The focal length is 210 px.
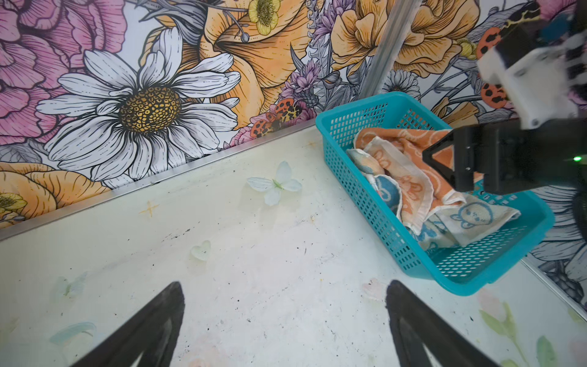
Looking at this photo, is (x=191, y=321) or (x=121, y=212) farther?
(x=121, y=212)

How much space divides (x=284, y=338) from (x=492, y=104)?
55.5 centimetres

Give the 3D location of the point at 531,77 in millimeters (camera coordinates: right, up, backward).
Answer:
(226, 85, -190)

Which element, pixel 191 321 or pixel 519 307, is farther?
pixel 519 307

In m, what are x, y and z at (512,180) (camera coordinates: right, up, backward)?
(0.218, -0.003, -0.199)

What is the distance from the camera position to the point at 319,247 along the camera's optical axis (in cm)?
37.7

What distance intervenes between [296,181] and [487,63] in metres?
0.329

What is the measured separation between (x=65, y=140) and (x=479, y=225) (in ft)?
2.334

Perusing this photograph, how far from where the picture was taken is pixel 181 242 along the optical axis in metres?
0.365

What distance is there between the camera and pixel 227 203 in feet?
1.361

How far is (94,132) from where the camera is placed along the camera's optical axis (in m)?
0.346

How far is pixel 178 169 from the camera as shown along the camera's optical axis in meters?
0.461

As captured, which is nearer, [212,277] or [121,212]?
[212,277]

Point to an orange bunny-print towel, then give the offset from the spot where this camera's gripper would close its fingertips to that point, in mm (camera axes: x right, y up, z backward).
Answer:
(410, 149), offset (251, 102, -321)

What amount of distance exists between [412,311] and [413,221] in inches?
12.22

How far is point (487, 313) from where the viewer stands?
0.337 meters

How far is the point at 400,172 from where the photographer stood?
388mm

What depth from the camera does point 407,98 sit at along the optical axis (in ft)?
1.590
